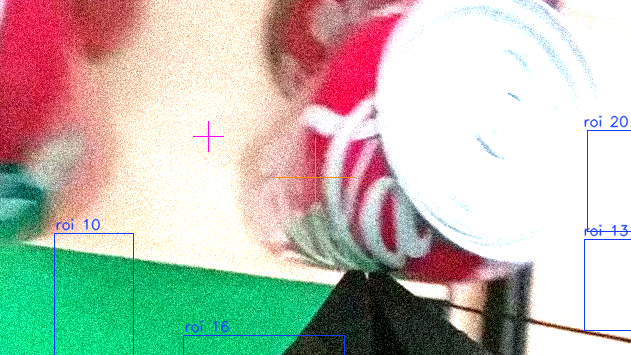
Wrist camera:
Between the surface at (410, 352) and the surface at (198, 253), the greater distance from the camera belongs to the surface at (198, 253).
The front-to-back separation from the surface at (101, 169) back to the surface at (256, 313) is 5.7cm.
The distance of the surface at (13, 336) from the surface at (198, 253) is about 9.3cm.
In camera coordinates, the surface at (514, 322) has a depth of 27.6cm.
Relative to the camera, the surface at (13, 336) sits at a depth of 19.6cm.
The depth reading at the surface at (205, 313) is 22.3cm.
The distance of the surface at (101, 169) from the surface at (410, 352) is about 14.5cm.
